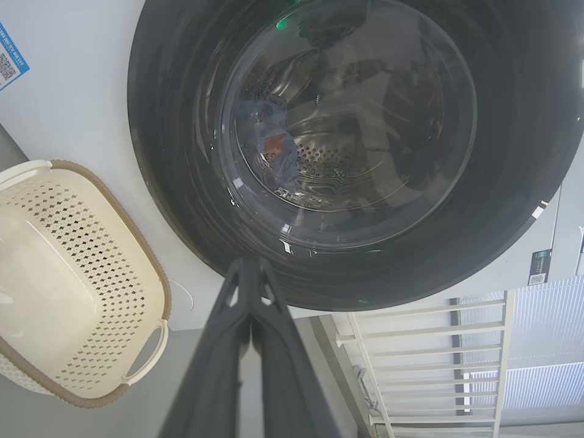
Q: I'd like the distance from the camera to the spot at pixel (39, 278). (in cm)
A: Close to 42.2 centimeters.
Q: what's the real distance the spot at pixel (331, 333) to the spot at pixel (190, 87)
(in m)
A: Somewhere around 1.506 meters.
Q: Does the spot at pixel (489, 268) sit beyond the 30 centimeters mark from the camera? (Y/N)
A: Y
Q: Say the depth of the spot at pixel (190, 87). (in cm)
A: It's 31.1 centimeters away.
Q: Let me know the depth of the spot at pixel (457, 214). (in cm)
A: The camera is 37.9 centimeters from the spot at pixel (457, 214).
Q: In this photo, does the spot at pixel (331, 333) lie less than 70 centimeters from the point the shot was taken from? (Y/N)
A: N
